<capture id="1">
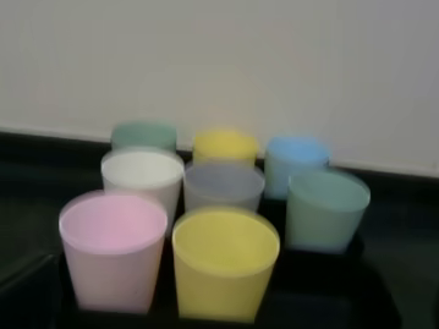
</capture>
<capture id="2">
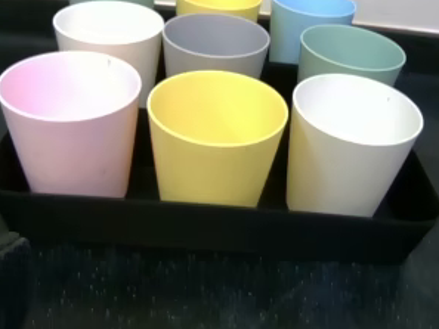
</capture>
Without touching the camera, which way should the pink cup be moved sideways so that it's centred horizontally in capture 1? right
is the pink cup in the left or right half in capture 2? left
